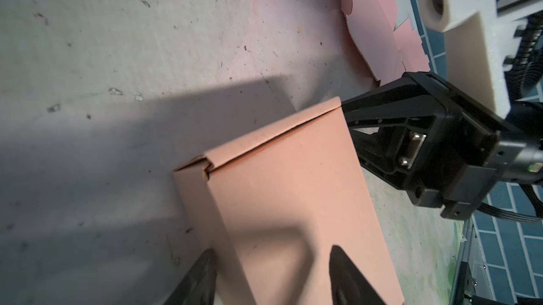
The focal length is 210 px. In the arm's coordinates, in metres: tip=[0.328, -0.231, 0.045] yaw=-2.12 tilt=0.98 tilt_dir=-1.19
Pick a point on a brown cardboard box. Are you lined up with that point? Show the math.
Brown cardboard box: pixel (274, 191)
Going straight down, the gripper lands at: (269, 256)
Offset right in the picture ≈ -0.004 m
Offset up in the picture ≈ 0.026 m
Picture right, in the arm's axes = (cos(yaw), sin(yaw)) = (cos(-2.12), sin(-2.12)) = (-0.522, -0.853)
Picture up, in the arm's axes = (-sin(yaw), cos(yaw)) = (0.853, -0.522)
Move = offset right * picture right + offset up * picture up = -0.004 * (-0.522, -0.853) + 0.026 * (0.853, -0.522) = (0.024, -0.010) m
Target = tip + move = (0.328, -0.231) + (0.024, -0.010) = (0.352, -0.241) m
Distance to move = sqrt(0.024^2 + (-0.010)^2) = 0.026 m
Lined up (within 0.02 m)? 0.026 >= 0.02, so no
